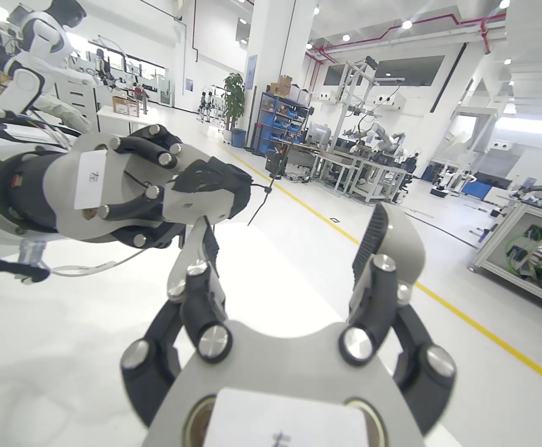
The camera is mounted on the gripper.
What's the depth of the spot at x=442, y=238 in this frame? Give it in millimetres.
Close to 3078 millimetres.
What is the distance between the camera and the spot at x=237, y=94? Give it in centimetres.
I'd estimate 518.5 centimetres.
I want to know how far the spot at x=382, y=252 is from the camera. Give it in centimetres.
Estimated at 7.8 centimetres.
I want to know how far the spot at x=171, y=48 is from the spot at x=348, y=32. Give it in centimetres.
approx 531.9 centimetres
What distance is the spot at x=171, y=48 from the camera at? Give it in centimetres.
Looks like 561.5 centimetres.
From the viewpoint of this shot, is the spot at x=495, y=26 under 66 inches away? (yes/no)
no
